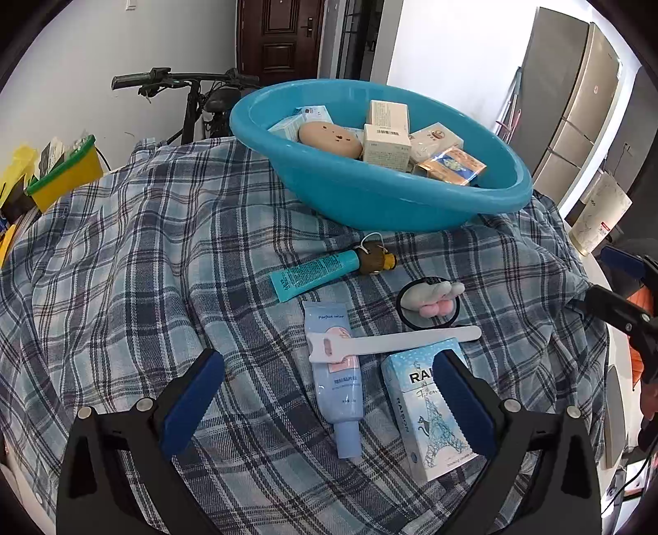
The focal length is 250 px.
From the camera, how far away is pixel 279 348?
0.561ft

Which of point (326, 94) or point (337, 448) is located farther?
point (326, 94)

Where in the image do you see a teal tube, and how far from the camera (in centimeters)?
(313, 274), 19.5 centimeters

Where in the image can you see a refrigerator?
(576,91)

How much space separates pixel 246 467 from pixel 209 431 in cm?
3.0

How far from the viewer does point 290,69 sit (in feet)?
9.132

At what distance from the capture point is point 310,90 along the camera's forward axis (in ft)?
0.992

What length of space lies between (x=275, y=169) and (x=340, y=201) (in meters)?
0.085

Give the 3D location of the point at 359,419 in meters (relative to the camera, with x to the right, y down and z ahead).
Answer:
(0.019, 0.085, 0.134)

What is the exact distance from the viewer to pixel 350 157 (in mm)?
275

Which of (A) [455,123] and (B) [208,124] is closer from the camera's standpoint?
(A) [455,123]

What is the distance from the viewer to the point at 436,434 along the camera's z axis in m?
0.121

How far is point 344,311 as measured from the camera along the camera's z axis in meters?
0.189

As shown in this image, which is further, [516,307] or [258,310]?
[516,307]

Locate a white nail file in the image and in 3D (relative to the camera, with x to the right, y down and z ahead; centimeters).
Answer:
(395, 340), at (4.6, 4.3, 16.8)

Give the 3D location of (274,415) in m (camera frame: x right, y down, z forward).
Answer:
(-0.032, 0.083, 0.135)

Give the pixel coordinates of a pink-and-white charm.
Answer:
(430, 303)

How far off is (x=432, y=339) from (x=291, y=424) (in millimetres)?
115

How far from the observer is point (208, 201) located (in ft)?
0.765

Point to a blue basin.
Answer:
(370, 198)

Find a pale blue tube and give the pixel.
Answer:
(335, 371)

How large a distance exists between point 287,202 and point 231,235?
0.080 metres

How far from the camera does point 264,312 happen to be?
18.0 cm
